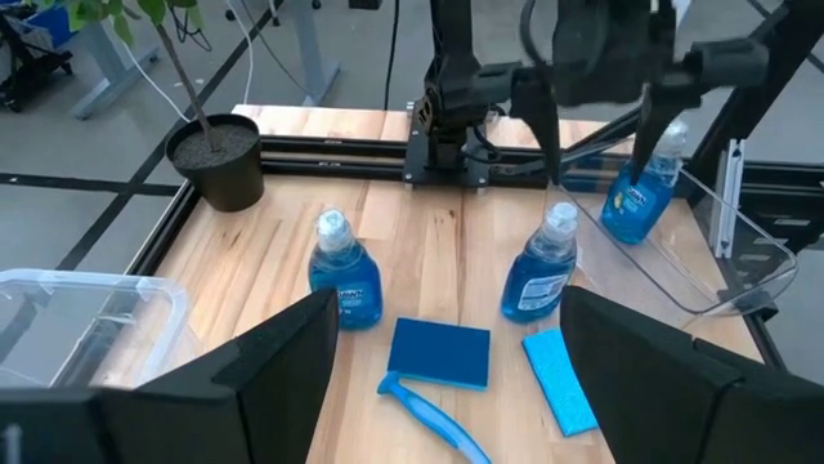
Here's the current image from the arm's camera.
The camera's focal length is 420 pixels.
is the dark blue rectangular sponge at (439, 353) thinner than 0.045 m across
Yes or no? no
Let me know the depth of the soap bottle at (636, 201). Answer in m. roughly 0.51 m
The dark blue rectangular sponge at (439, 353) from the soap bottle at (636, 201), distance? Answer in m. roughly 0.31 m
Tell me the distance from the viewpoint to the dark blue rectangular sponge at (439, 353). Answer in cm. roughly 44 cm
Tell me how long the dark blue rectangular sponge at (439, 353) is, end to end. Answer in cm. roughly 10 cm
